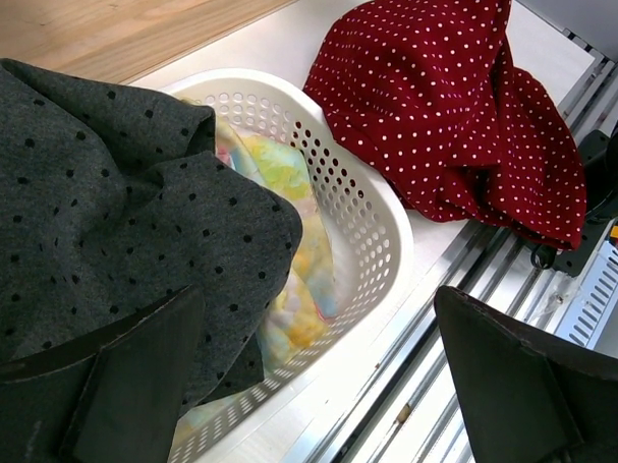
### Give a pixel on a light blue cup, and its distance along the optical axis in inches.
This photo doesn't show any light blue cup.

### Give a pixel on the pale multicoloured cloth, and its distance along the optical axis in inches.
[290, 294], 12.0 inches

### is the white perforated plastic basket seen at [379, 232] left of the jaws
No.

